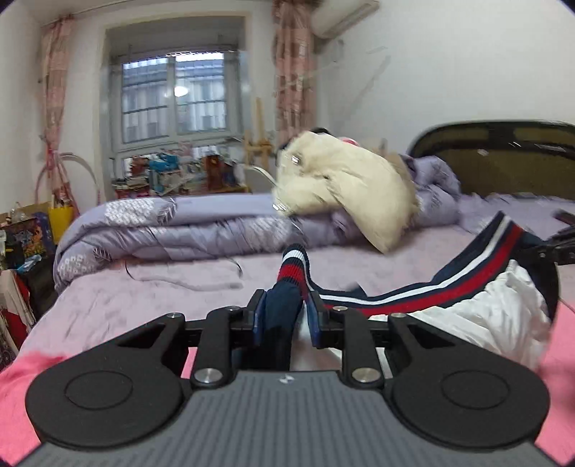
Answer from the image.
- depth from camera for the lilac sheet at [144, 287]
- approx. 0.7 meters
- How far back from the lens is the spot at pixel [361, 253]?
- approx. 0.9 meters
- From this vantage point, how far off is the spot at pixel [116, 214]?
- approx. 0.8 meters
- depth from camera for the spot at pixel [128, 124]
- approx. 2.5 meters
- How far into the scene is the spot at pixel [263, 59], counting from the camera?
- approx. 2.3 meters
